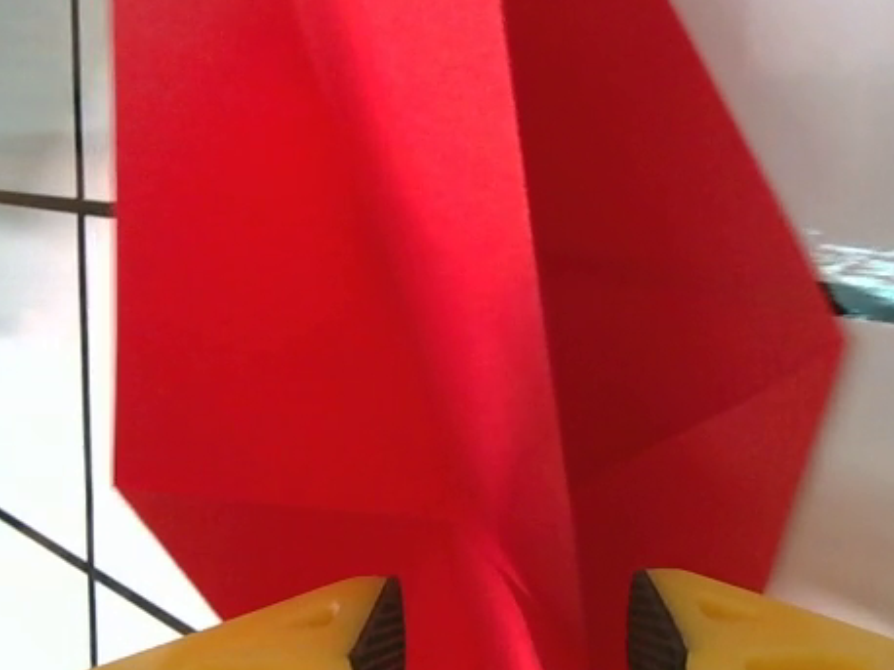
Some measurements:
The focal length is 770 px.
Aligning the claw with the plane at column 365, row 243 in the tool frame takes 2.6 cm to the left and 2.5 cm up.
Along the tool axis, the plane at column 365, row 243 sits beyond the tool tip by 6.0 cm.
